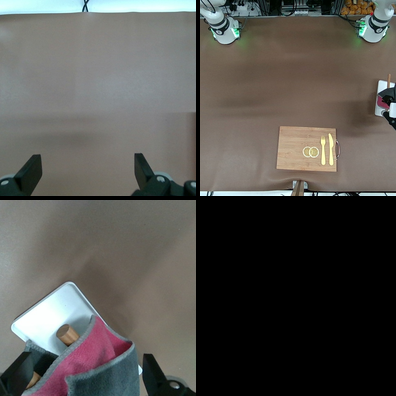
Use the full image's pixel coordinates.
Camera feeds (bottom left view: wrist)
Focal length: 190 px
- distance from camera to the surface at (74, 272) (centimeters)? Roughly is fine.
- The camera sees the surface at (74, 272) at a depth of 25cm.
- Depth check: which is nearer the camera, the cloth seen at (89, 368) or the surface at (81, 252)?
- Of the cloth seen at (89, 368) and the surface at (81, 252), the camera is closer to the cloth seen at (89, 368).
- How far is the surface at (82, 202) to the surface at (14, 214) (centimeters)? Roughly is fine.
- The surface at (14, 214) lies at a distance from the surface at (82, 202) of about 8cm.
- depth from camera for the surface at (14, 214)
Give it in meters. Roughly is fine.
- The range from the camera to the surface at (14, 214) is 0.20m.
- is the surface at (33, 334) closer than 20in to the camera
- Yes
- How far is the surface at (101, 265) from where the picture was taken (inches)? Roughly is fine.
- The estimated depth of the surface at (101, 265) from the camera is 10in.
